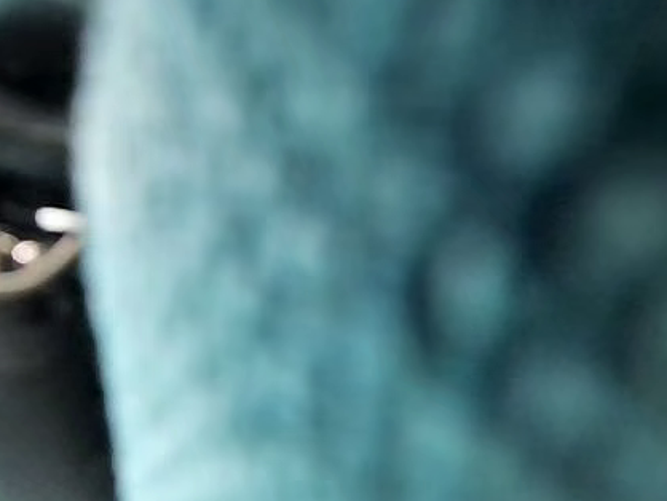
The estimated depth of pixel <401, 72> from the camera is 4.0 cm.
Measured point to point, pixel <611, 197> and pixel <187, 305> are 4.0 cm apart.
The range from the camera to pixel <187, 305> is 5.0 cm.
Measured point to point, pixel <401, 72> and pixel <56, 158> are 4.9 cm apart.
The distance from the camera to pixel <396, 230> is 4.1 cm.
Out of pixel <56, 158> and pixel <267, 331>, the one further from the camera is pixel <56, 158>.
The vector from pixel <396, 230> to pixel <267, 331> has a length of 1.5 cm.
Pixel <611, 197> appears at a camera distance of 3.5 cm.
